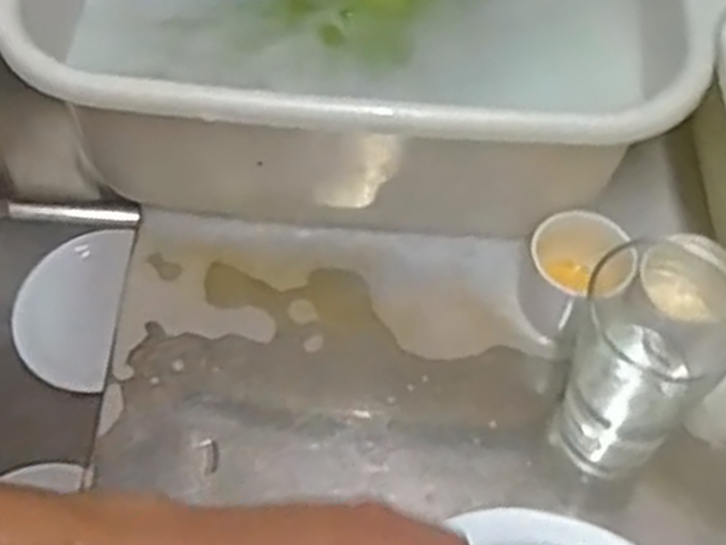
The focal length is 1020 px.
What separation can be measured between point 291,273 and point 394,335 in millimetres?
86

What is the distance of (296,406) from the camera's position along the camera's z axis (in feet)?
2.186

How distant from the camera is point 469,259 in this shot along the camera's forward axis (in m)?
0.723

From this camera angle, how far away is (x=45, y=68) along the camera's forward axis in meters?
0.567

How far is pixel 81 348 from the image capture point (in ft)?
3.492

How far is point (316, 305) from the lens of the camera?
698mm

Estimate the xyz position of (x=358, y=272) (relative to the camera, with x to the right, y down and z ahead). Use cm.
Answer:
(-0.3, -0.1, 71.0)

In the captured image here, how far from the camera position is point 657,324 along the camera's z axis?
664mm

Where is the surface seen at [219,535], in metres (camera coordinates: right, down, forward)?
(-0.058, 0.105, 0.422)

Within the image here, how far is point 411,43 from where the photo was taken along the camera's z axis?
2.288 feet

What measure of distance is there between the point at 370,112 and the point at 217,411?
22.9 centimetres

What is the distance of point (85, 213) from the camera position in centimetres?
112.2

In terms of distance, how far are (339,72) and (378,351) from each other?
0.191 metres

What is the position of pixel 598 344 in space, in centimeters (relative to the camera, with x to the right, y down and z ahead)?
(13.8, 4.1, 60.5)

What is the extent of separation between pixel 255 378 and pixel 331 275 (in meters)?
0.090

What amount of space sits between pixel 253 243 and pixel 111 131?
154 mm

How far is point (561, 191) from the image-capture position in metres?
0.684
